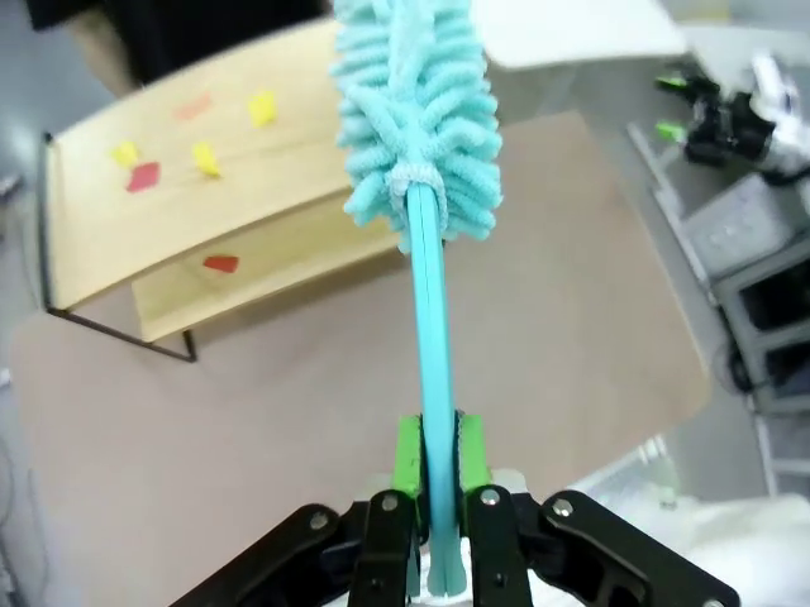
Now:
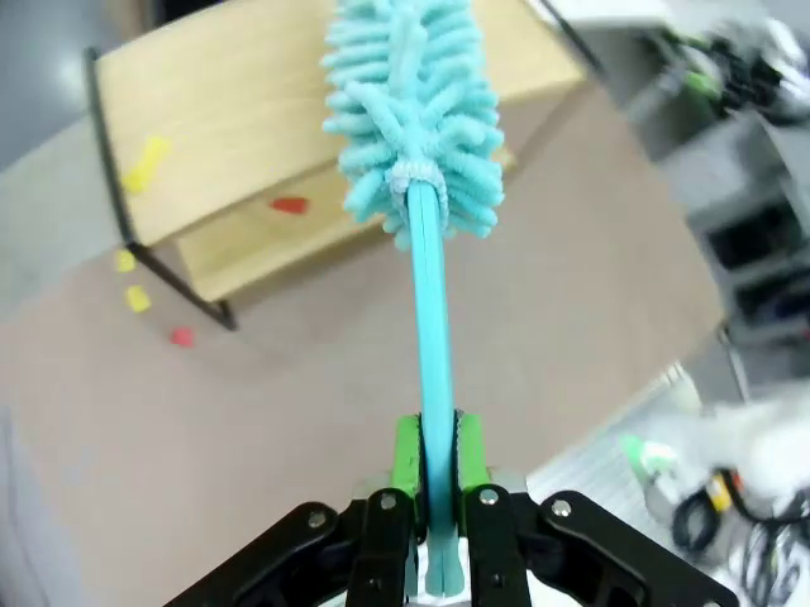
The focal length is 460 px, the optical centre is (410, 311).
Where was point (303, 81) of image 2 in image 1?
[187, 172]
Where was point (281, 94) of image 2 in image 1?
[169, 184]
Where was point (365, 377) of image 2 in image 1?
[300, 420]
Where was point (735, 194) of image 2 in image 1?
[773, 247]
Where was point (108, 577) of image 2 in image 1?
[71, 552]
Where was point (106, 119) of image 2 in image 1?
[52, 197]
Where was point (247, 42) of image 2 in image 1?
[156, 132]
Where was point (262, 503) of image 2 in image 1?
[200, 516]
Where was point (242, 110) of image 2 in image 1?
[139, 199]
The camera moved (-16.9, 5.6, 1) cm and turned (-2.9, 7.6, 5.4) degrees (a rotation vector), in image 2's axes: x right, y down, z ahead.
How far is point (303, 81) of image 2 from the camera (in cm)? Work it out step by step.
Same point in image 1: (187, 172)
Lens distortion: too large to triangulate
Depth ≈ 31.0 cm
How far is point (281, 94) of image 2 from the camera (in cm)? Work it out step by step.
Same point in image 1: (169, 184)
Lens distortion: too large to triangulate
Depth ≈ 30.5 cm
